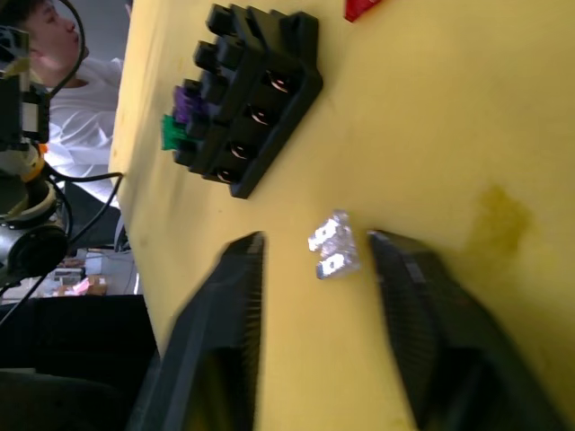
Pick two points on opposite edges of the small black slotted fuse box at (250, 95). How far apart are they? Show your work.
Physical size ~ 4.0 cm
Edge pixels: (202, 73), (301, 119)
Apparent size = sqrt((301 - 202)**2 + (119 - 73)**2) = 109 px
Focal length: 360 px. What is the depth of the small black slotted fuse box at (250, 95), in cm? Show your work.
Depth = focal length * physical size / apparent size = 360 * 4.0 / 109 = 13.2 cm
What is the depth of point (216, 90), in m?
0.124
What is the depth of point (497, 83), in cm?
7.6
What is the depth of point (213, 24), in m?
0.126
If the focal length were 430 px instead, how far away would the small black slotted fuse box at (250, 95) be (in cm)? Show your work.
Depth = focal length * physical size / apparent size = 430 * 4.0 / 109 = 15.8 cm
